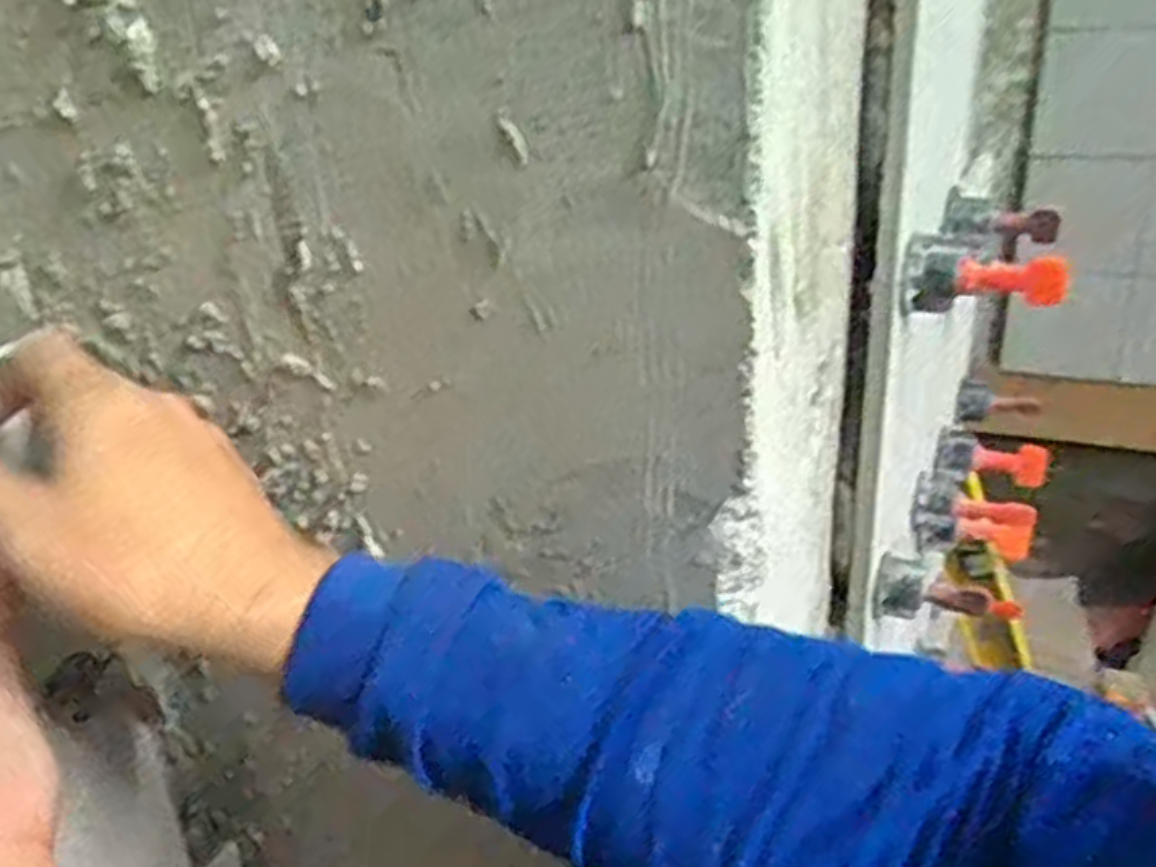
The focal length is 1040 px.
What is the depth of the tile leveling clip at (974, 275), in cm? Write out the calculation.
Endpoints: (908, 272), (1070, 288)
Actual size ≈ 6.4 cm
Apparent size = √((1070 - 908)² + (288 - 272)²) = 163 px
Depth = focal length × actual size / apparent size = 1040 × 6.4 / 163 = 40.8 cm
